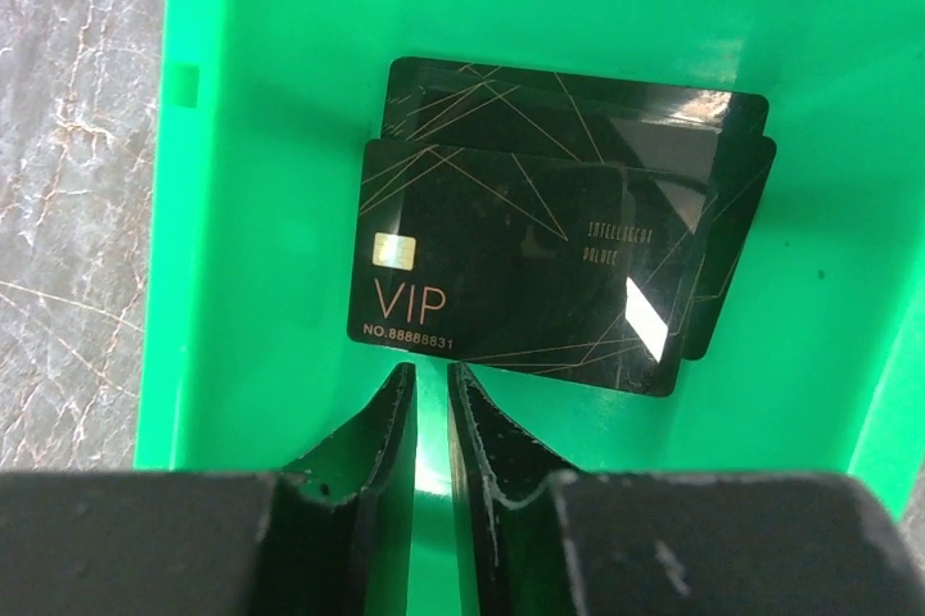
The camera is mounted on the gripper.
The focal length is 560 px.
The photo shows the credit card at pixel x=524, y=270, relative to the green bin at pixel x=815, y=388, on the left.
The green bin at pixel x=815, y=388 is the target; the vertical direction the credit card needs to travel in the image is down.
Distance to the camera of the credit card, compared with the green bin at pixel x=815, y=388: farther.
